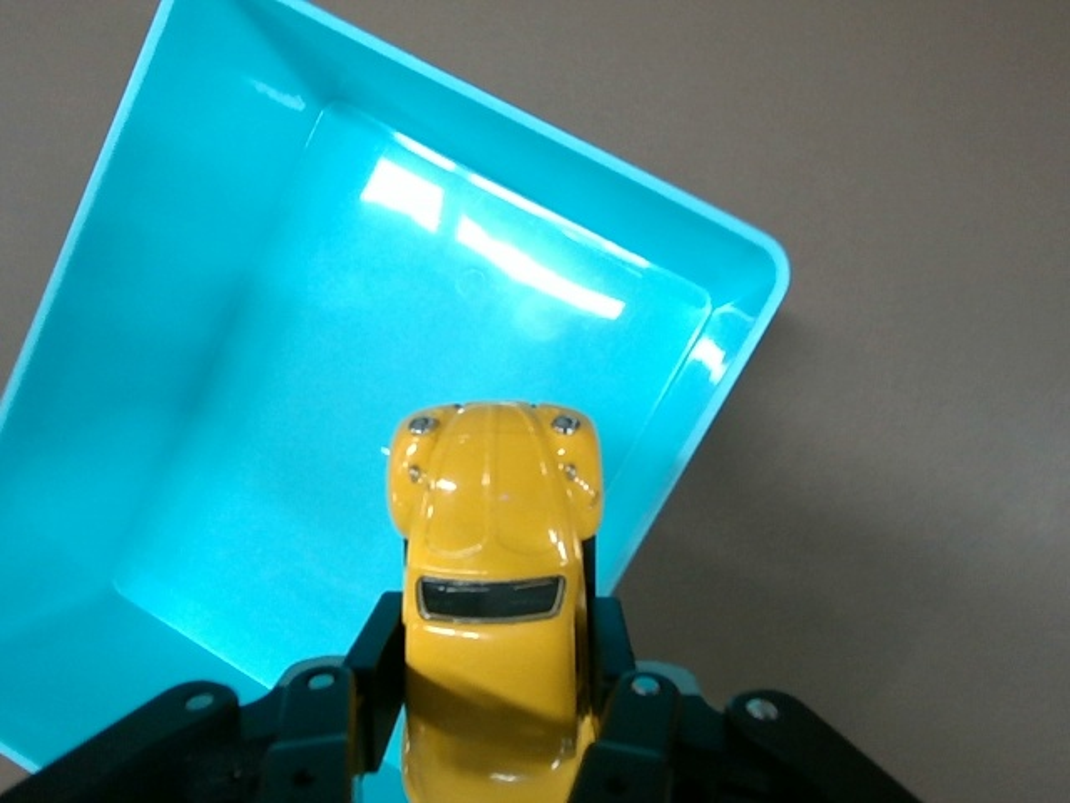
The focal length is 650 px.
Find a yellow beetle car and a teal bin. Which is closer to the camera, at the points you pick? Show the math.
Yellow beetle car: pixel (495, 484), depth: about 13.7 cm
Teal bin: pixel (328, 241), depth: about 33.1 cm
Depths: 13.7 < 33.1
Closer to the camera: yellow beetle car
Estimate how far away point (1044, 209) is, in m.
0.287
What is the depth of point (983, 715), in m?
0.309
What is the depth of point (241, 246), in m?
0.324
